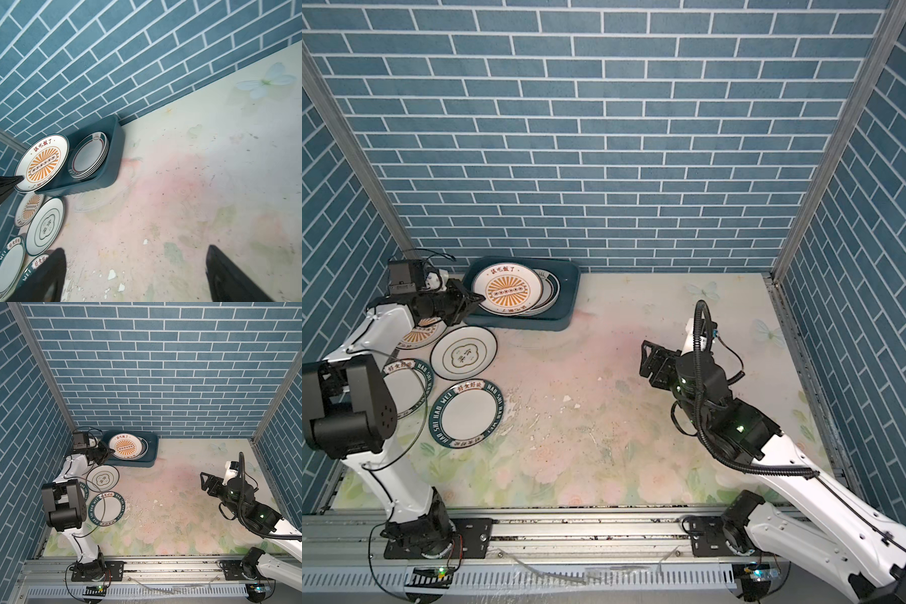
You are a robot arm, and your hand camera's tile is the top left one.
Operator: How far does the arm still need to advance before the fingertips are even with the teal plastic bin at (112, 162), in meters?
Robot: About 0.381 m, forward only.
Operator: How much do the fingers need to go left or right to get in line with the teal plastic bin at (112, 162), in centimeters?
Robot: 5.5 cm left.
